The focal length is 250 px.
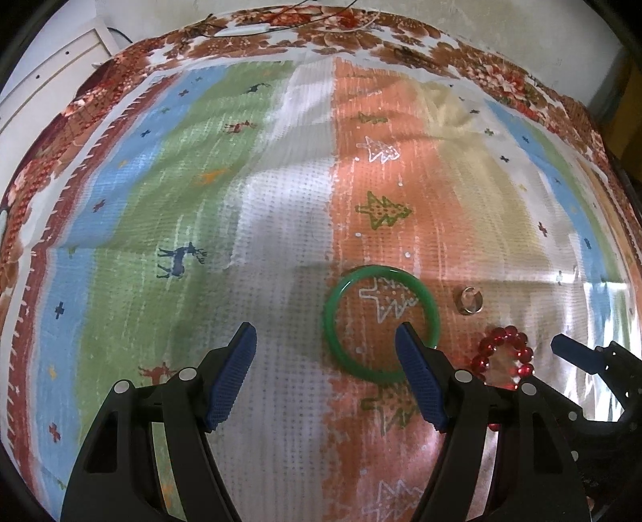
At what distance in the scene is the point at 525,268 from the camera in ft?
0.54

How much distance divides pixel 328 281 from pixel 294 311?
0.092 feet

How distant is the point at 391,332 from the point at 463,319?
5.4 cm

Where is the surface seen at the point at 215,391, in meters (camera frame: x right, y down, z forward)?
(-0.036, 0.041, 0.067)

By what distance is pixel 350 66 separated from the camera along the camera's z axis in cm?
30.8

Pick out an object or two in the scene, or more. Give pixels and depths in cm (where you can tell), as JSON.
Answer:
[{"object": "bracelet", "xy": [503, 357]}, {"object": "striped cloth", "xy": [200, 200], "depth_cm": 16.7}, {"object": "green bangle", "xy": [380, 321]}]

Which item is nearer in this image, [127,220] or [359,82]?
[127,220]

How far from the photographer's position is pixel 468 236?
17.5 centimetres

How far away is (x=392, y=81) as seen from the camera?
0.969ft

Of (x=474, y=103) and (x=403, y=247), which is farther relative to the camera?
(x=474, y=103)

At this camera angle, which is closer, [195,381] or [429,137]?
[195,381]

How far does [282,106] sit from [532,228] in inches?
11.98

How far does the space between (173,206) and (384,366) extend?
0.617 ft

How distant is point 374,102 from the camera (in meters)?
0.26

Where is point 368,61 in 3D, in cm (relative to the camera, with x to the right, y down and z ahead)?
(8.2, -38.4, 34.3)

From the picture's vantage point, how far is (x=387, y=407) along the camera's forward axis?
11.9 centimetres

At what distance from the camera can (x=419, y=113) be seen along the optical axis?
10.19 inches

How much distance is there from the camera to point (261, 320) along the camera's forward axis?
0.14m
